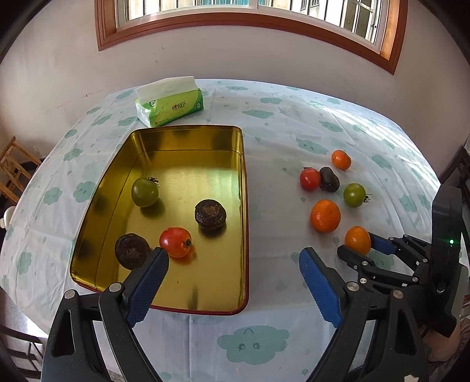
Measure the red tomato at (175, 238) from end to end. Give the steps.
Actual span ≈ 3.2 cm
Edge pixels: (175, 226), (175, 258)
Apparent span = 258 - 226 = 32 px
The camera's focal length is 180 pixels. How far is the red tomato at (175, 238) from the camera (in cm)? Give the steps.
Depth = focal length * actual span / apparent span = 180 * 3.2 / 32 = 18.0 cm
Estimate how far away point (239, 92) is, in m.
0.456
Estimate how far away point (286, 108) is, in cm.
40.8
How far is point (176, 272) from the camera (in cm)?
17.4
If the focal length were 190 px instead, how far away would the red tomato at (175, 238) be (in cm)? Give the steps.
Depth = focal length * actual span / apparent span = 190 * 3.2 / 32 = 19.0 cm
